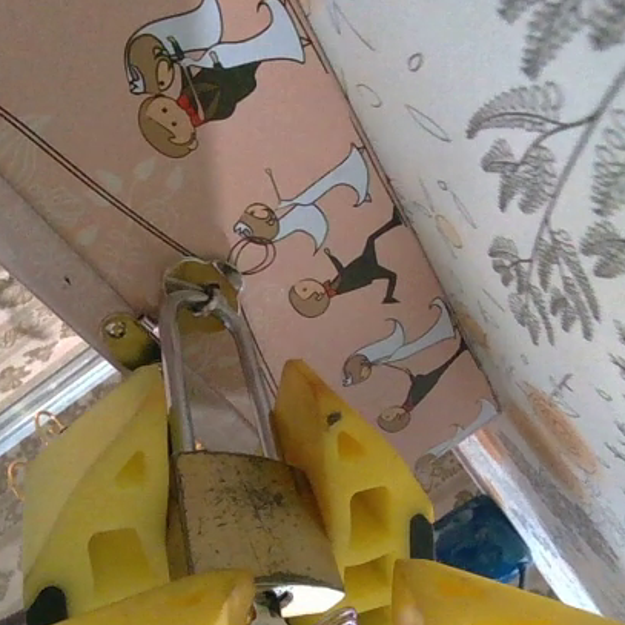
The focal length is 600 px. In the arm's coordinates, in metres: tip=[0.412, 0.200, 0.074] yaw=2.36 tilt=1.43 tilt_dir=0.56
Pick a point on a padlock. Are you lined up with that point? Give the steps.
Padlock: pixel (241, 516)
Spot straight below the gripper: (317, 590)
Gap right in the picture ≈ -0.015 m
Gap up in the picture ≈ -0.006 m, after correcting for the viewing angle (in raw pixels, the point is above the landing spot)
Picture right, in the arm's axes = (cos(yaw), sin(yaw)) = (cos(2.36), sin(2.36)) = (-0.710, 0.704)
Picture up, in the arm's axes = (-sin(yaw), cos(yaw)) = (-0.704, -0.710)
Move = gap right * picture right + gap up * picture up = -0.015 * (-0.710, 0.704) + (-0.006) * (-0.704, -0.710) = (0.015, -0.006) m
Goal = tip + move = (0.412, 0.200) + (0.015, -0.006) = (0.427, 0.194) m
Length of the move = sqrt(0.015^2 + (-0.006)^2) = 0.016 m
Lined up (within 0.02 m)? 0.016 < 0.02, so yes
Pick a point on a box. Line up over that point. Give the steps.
Box: pixel (321, 178)
Spot straight below the gripper: (317, 590)
Gap right in the picture ≈ -0.058 m
Gap up in the picture ≈ -0.066 m, after correcting for the viewing angle (in raw pixels, the point is above the landing spot)
Picture right, in the arm's axes = (cos(yaw), sin(yaw)) = (cos(2.36), sin(2.36)) = (-0.710, 0.704)
Picture up, in the arm's axes = (-sin(yaw), cos(yaw)) = (-0.704, -0.710)
Move = gap right * picture right + gap up * picture up = -0.058 * (-0.710, 0.704) + (-0.066) * (-0.704, -0.710) = (0.088, 0.006) m
Goal = tip + move = (0.412, 0.200) + (0.088, 0.006) = (0.500, 0.206) m
Length of the move = sqrt(0.088^2 + 0.006^2) = 0.088 m
Lined up before the move (within 0.02 m)? 0.088 >= 0.02, so no
